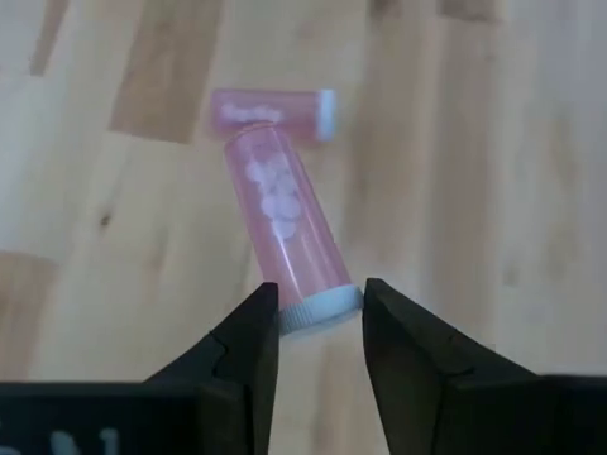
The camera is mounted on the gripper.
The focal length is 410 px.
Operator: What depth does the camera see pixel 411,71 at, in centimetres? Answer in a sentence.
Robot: Pixel 411,71 lies at roughly 25 cm from the camera.
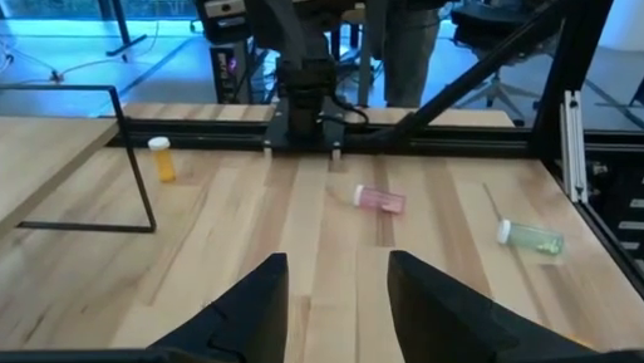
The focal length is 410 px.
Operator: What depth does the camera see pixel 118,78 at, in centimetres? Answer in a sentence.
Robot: Pixel 118,78 lies at roughly 333 cm from the camera.
